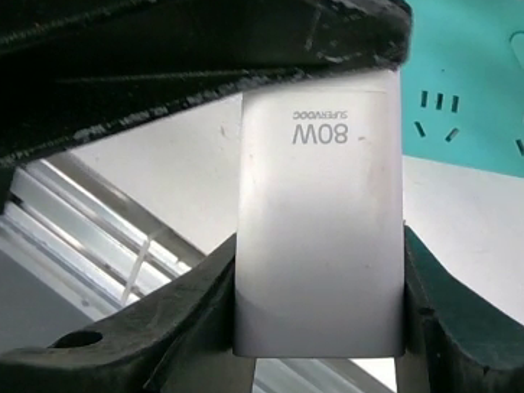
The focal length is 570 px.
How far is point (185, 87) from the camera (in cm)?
9.8
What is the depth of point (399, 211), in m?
0.105
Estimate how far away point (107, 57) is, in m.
0.093
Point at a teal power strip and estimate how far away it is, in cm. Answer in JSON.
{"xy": [507, 90], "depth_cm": 22.0}
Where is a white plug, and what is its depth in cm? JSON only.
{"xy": [318, 273], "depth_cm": 10.1}
